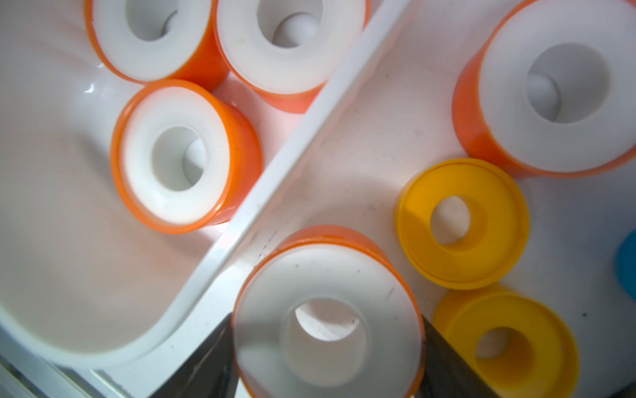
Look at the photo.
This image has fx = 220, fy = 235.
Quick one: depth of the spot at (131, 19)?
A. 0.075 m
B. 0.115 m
B.
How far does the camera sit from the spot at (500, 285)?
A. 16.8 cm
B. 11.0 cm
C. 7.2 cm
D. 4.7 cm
B.
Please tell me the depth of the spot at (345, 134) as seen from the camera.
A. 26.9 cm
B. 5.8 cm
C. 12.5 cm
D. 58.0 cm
C.
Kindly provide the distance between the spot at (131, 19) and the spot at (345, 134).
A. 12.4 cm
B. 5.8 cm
A.
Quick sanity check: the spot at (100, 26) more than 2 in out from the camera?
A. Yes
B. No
A.
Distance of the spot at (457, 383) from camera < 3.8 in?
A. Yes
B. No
A.
